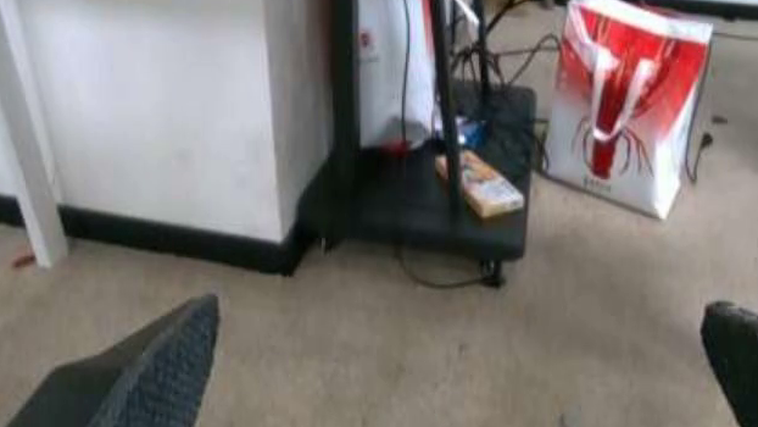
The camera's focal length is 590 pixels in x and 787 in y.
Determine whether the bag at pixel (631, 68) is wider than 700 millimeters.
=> nope
